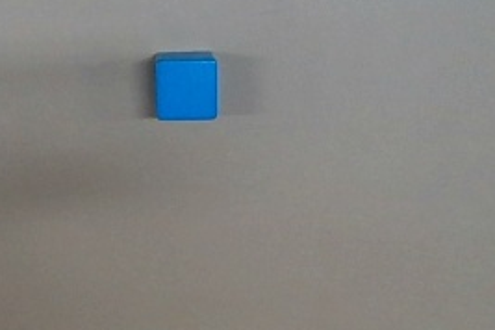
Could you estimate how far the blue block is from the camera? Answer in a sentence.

It's 22.8 inches away.

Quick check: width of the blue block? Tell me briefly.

1.9 inches

